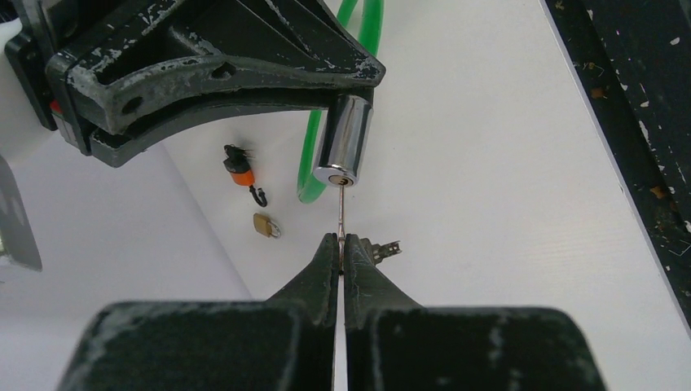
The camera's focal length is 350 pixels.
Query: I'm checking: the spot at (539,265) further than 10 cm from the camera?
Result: yes
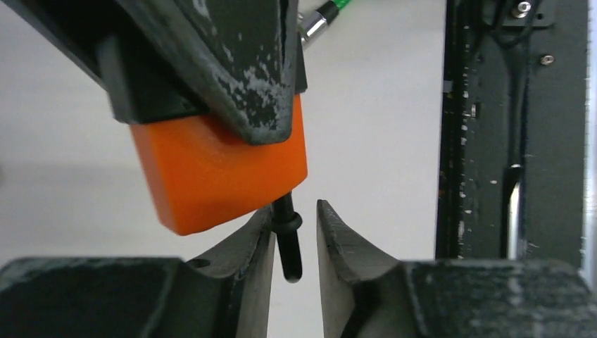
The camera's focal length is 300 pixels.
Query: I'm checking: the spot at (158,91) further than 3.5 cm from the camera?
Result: yes
